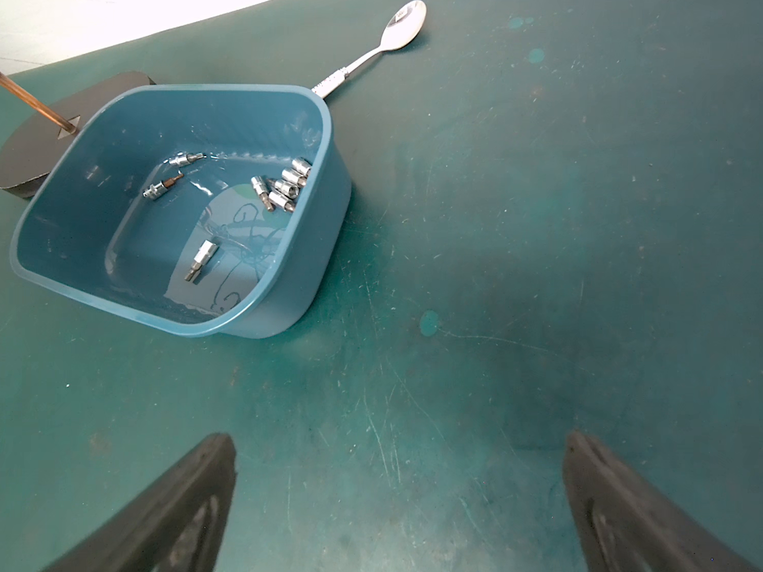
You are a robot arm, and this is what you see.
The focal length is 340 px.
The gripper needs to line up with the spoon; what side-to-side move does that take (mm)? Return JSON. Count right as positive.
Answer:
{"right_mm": 13}
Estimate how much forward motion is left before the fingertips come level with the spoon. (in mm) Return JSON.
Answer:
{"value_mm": 322}
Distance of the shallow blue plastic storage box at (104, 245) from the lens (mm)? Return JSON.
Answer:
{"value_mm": 304}
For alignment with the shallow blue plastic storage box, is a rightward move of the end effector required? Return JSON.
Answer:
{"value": false}
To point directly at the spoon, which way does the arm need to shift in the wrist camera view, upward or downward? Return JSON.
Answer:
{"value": "up"}
